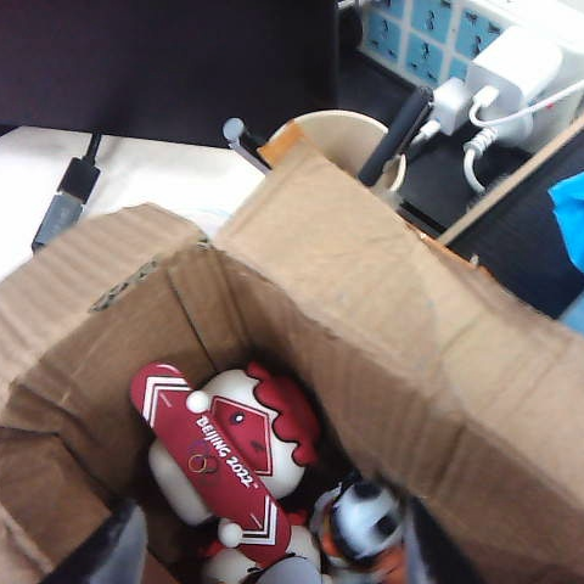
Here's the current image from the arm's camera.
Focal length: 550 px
Which horizontal direction does the doll @ column 359, row 527 take toward the power strip @ column 482, row 37 in this image, right or left?
Right.
Which way, up or down in the image, would the power strip @ column 482, row 37 have to slide to end up at the paper box @ column 336, row 330?
Down.
which way does the power strip @ column 482, row 37 need to move to get to the paper box @ column 336, row 330? left or right?
Left.
The doll @ column 359, row 527 is fixed in place. Closer to the camera or farther from it: which way does the power strip @ column 482, row 37 have to go to reach it?
Closer.
Does the power strip @ column 482, row 37 lie closer to the camera than the paper box @ column 336, row 330, or farther from it?
Farther.
In this photo, which way must the power strip @ column 482, row 37 travel vertically to reach the doll @ column 359, row 527: up or down?
Down.
